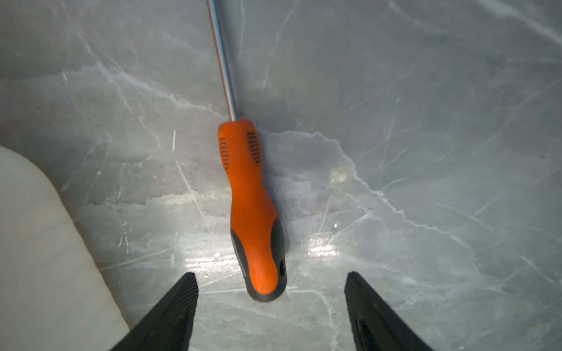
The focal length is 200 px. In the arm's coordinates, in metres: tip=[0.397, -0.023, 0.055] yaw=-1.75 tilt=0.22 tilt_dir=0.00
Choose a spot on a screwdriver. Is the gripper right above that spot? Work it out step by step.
Screwdriver: at (256, 230)
Spot straight below the gripper: (279, 261)
Error right in the picture ~ -0.012 m
Error up in the picture ~ 0.017 m
Picture right, in the arm's axes = (cos(yaw), sin(yaw)) = (cos(-1.75), sin(-1.75)) = (-0.178, -0.984)
Picture up, in the arm's axes = (-sin(yaw), cos(yaw)) = (0.984, -0.178)
Move = error right * picture right + error up * picture up = -0.012 * (-0.178, -0.984) + 0.017 * (0.984, -0.178) = (0.019, 0.009) m
Target = tip + move = (0.397, -0.023) + (0.019, 0.009) = (0.416, -0.014) m
Distance to move = sqrt(0.019**2 + 0.009**2) = 0.021 m
Lined up (within 0.02 m)? 0.021 >= 0.02, so no
